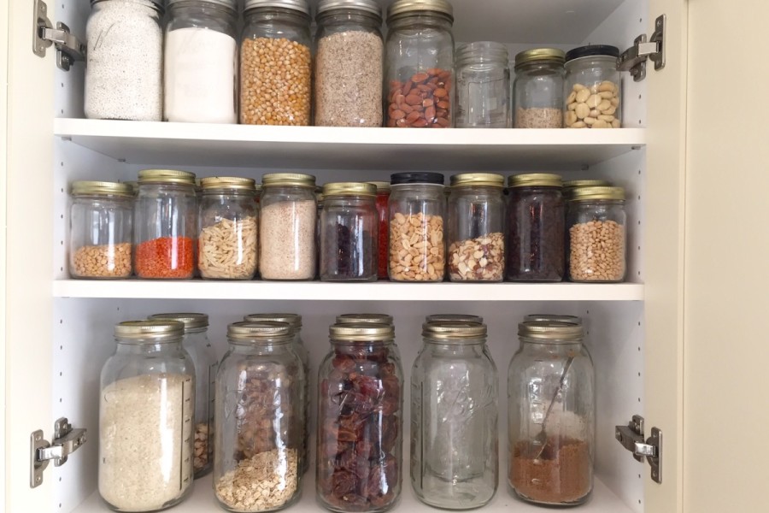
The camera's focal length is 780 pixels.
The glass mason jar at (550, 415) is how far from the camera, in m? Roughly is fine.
roughly 0.97 metres
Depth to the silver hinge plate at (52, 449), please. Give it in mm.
roughly 859 millimetres
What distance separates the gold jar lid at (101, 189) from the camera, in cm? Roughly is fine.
roughly 92 centimetres
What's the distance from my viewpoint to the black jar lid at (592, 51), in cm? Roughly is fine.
roughly 95 centimetres
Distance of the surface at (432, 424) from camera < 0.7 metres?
no
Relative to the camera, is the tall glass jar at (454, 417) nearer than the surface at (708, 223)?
no
